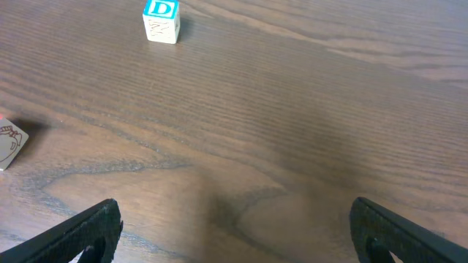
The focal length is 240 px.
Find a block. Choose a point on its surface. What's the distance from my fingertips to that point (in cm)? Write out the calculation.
Where the fingertips would meet: pixel (231, 217), depth ≈ 9.5 cm
Block: pixel (161, 14), depth ≈ 22.3 cm
Forward = object depth - fingertip depth = 22.3 - 9.5 = 12.8 cm
Right of the fingertips ≈ -6.6 cm
Down from the fingertips ≈ -14.4 cm
Straight-line distance = √(forward² + right² + down²) = √(12.8² + (-6.6)² + (-14.4)²) = 20.4 cm
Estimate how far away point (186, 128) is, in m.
0.20
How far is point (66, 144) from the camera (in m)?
0.18
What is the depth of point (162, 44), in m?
0.25
